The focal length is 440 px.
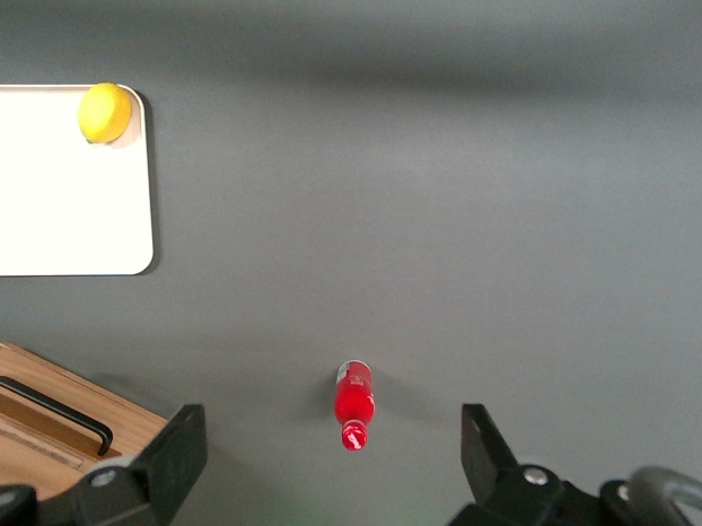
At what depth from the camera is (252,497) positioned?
0.678 meters

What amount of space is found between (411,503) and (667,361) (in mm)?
463

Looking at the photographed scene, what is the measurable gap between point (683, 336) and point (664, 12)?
0.489m

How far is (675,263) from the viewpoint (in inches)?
25.95

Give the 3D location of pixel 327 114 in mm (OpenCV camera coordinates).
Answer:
(-34, -215, 630)

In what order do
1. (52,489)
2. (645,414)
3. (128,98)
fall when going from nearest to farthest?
(52,489) < (128,98) < (645,414)

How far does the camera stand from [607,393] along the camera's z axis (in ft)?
2.215

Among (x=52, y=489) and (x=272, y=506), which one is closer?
(x=52, y=489)

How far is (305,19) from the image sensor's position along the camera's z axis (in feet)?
2.026

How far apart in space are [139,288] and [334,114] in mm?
386

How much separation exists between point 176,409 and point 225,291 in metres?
0.197

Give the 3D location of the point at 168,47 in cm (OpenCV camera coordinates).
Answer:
(-26.0, -30.7, 61.7)

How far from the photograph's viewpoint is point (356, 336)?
0.659 metres

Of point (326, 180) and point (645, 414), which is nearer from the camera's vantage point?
point (326, 180)

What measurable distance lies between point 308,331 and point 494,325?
0.284 metres

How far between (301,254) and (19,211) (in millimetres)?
413

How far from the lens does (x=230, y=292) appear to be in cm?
64.9

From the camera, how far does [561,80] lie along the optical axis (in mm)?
632

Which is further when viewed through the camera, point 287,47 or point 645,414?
point 645,414

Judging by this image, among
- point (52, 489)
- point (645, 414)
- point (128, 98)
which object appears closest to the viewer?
point (52, 489)

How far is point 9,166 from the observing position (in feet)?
2.051

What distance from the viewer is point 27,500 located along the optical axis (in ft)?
0.320

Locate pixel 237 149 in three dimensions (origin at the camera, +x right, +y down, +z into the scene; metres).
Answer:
(-0.165, -0.165, 0.631)
